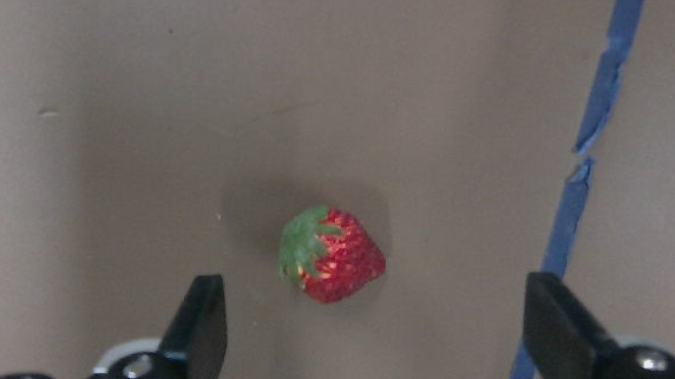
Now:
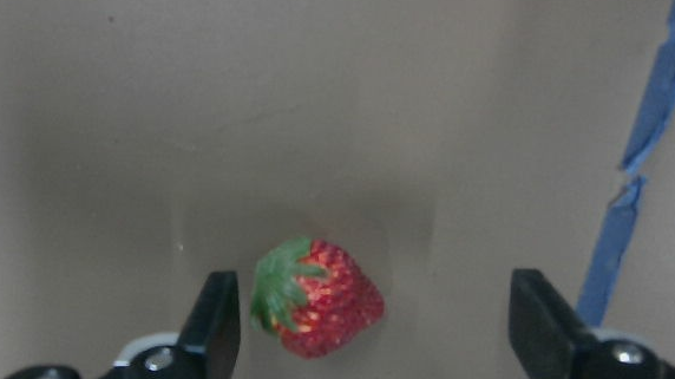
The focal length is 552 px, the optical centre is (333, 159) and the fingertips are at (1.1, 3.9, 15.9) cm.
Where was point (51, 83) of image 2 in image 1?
[118, 82]
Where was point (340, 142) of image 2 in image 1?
[351, 129]
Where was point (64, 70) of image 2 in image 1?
[130, 71]
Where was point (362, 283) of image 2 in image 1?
[368, 243]
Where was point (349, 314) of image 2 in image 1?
[360, 265]
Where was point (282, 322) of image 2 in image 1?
[307, 271]
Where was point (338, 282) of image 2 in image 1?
[351, 239]
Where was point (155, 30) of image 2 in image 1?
[205, 40]
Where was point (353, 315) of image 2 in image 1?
[363, 266]
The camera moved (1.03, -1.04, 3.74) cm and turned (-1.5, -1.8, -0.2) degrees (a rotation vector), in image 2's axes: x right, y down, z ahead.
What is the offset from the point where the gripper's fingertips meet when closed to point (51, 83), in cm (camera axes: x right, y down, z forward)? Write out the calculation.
Match in image 1: (118, 82)
Lens distortion: small
Corrected for the turn = (118, 82) rotated by (1.5, 1.8, 0.2) degrees = (137, 67)
Shift in x = 137 - 51 = 86 px
Pixels from centre = 137 - 333 = -196 px
Depth = (focal length * move right - pixels from centre * move ahead) / shift = (552 * 1.03 - (-196) * 3.74) / 86 = (568.56 - (-733.04)) / 86 = 1301.6 / 86 = 15.1 cm
Right of the camera = (x - centre x) * depth / focal length = (51 - 333) * 15.1 / 552 = -7.7 cm
Down from the camera = (y - centre y) * depth / focal length = (83 - 159) * 15.1 / 552 = -2.1 cm
From the fingertips = (right, down, depth) - fingertips = (-7.7, -2.1, 15.1) - (1.1, 3.9, 15.9) = (-8.8, -6.0, -0.8) cm
Would closing now pinch that exact spot? no
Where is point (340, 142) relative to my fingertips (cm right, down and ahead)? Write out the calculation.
Match in image 1: (351, 129)
Lens distortion: small
Corrected for the turn = (351, 129) rotated by (1.5, 1.8, 0.2) degrees = (369, 115)
Shift in x = 369 - 340 = 29 px
Pixels from centre = 369 - 333 = 36 px
Depth = (focal length * move right - pixels from centre * move ahead) / shift = (552 * 1.03 - 36 * 3.74) / 29 = (568.56 - 134.64) / 29 = 433.92 / 29 = 15.0 cm
Right of the camera = (x - centre x) * depth / focal length = (340 - 333) * 15.0 / 552 = 0.2 cm
Down from the camera = (y - centre y) * depth / focal length = (142 - 159) * 15.0 / 552 = -0.5 cm
From the fingertips = (right, down, depth) - fingertips = (0.2, -0.5, 15.0) - (1.1, 3.9, 15.9) = (-0.9, -4.4, -0.9) cm
Would closing now pinch that exact spot? no
